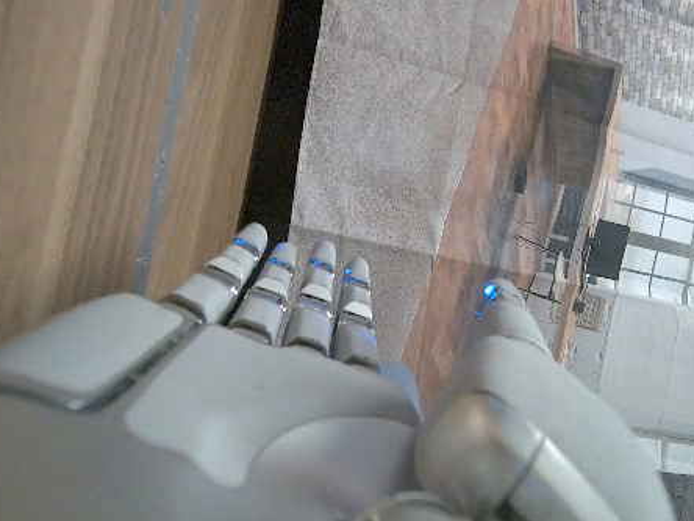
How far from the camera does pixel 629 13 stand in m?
0.478

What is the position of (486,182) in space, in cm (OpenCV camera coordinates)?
(19.3, -9.9, 46.3)

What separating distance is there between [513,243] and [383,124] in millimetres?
233

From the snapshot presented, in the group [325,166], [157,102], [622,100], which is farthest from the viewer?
[622,100]

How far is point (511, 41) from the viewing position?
462mm

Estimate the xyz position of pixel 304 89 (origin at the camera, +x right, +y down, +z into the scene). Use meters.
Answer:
(-0.056, -0.212, 0.473)

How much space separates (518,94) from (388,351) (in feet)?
1.214

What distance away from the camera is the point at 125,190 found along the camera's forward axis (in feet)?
0.644

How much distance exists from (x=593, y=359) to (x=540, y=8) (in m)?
0.465

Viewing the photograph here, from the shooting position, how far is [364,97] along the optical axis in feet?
1.464

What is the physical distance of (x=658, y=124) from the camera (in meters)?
0.485

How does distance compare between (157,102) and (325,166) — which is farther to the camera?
(325,166)

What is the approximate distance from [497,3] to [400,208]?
29.1 cm

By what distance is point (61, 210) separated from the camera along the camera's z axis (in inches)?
5.99

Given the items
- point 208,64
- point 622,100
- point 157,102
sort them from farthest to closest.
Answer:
point 622,100 → point 208,64 → point 157,102

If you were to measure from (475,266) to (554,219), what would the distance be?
13.2 cm

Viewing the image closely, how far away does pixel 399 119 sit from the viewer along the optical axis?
0.450 meters

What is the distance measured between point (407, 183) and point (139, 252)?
0.322m

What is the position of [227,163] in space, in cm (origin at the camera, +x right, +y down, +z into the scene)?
(-12.2, -9.3, 36.9)

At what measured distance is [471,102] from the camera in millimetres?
459

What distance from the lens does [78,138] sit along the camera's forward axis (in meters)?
0.154

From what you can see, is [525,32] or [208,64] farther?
[525,32]

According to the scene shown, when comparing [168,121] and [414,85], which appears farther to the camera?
[414,85]
